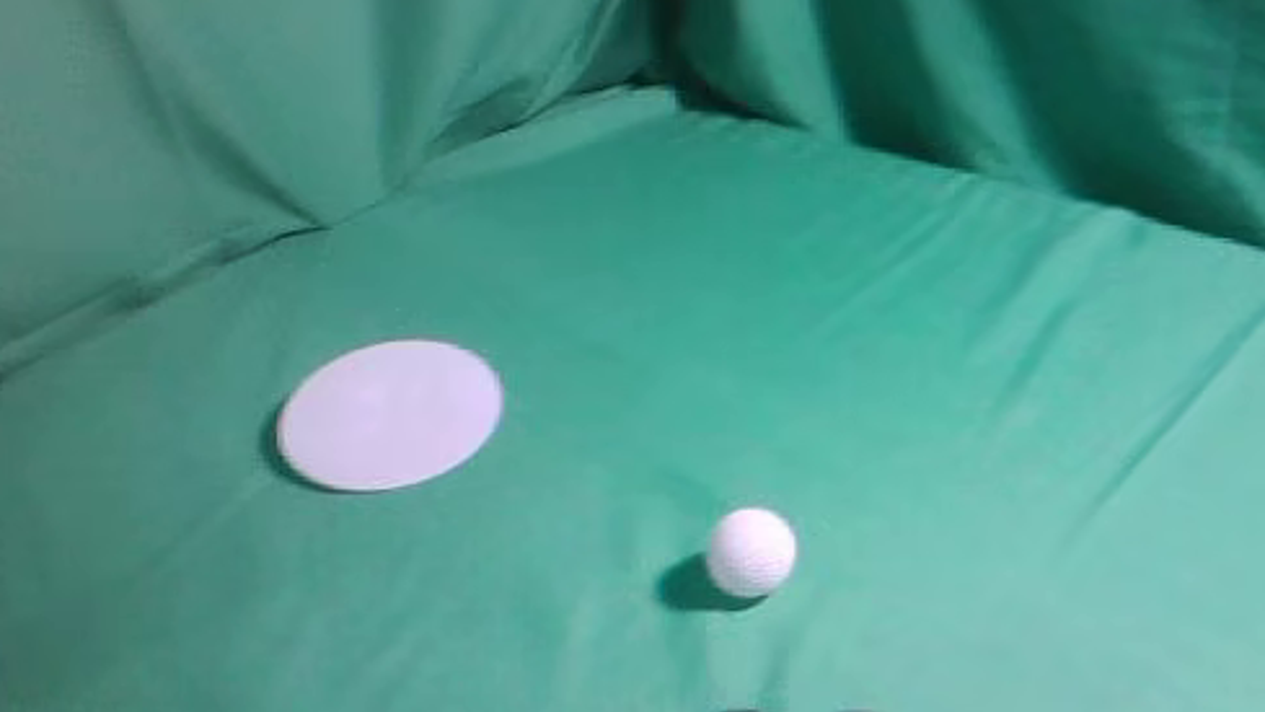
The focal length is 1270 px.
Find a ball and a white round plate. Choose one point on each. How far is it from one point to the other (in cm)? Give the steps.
Ball: at (751, 545), depth ≈ 56.3 cm
White round plate: at (384, 420), depth ≈ 71.6 cm
Gap in the image plane ≈ 21.9 cm
Depth gap = 71.6 − 56.3 = 15.3 cm
Distance = √(gap in the image plane² + depth gap²) = √(21.9² + 15.3²) = 26.7 cm
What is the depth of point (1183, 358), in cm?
70.2
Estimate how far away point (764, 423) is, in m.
0.697
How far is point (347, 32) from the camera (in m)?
0.869
